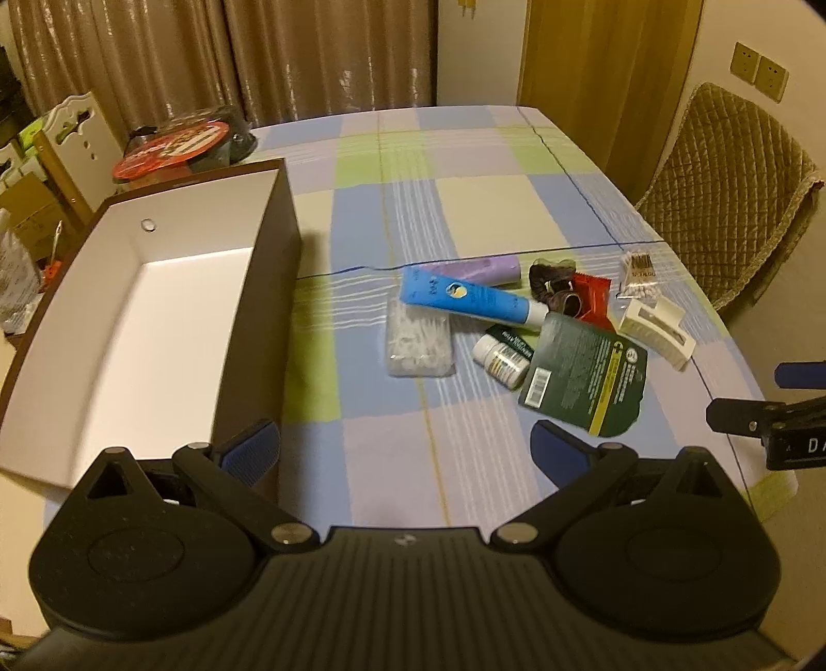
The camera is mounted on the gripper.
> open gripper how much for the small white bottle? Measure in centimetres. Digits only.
2.9
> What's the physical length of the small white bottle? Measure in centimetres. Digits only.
5.1
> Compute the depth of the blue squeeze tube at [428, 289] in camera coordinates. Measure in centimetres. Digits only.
33.8
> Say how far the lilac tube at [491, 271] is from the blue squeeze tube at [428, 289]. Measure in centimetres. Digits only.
8.2
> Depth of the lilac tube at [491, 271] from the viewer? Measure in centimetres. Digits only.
38.0
